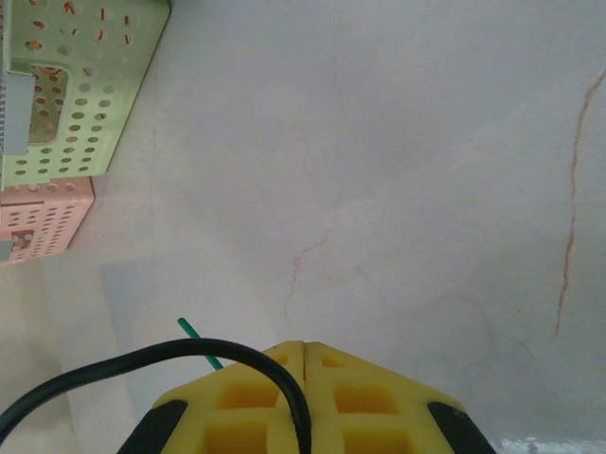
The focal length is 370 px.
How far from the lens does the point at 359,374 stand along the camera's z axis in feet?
0.240

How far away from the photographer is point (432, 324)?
125 mm

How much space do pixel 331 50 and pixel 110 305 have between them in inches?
14.47

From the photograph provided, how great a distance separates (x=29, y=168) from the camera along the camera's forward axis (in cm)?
29.5

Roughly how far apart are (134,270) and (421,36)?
29.8cm

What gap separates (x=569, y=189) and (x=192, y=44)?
204 mm

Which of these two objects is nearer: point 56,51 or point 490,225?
point 490,225

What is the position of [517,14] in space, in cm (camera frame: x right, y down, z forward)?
(5.7, -5.6, 9.7)

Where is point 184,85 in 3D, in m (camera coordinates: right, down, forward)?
(-0.072, -0.087, 0.229)

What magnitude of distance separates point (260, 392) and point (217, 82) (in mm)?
174

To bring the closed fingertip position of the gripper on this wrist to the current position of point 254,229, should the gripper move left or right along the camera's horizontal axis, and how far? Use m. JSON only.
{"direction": "left", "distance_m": 0.026}

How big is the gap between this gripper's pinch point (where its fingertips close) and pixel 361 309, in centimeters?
5.7

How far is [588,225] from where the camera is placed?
3.57 inches

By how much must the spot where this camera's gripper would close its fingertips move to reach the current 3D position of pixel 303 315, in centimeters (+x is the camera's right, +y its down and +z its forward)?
(0.0, 0.7, 7.8)

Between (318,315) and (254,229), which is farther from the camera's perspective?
(254,229)

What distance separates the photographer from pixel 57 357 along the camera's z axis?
2.456 ft

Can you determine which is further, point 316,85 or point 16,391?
point 16,391

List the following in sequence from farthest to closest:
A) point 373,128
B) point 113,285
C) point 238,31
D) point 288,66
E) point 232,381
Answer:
point 113,285
point 238,31
point 288,66
point 373,128
point 232,381

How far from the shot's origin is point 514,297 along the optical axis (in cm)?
10.5

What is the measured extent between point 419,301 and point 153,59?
0.778 feet

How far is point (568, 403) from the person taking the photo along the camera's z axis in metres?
0.098

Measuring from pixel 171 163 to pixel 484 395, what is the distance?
0.725 feet

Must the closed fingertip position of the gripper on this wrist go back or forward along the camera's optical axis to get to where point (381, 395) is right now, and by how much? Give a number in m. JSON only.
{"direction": "back", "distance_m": 0.024}

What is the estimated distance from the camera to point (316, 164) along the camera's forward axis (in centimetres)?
15.5

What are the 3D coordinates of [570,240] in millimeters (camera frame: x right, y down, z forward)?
(69, 3, 94)

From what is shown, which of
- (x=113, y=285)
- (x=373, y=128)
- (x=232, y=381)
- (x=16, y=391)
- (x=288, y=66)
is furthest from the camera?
(x=16, y=391)

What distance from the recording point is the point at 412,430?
57mm
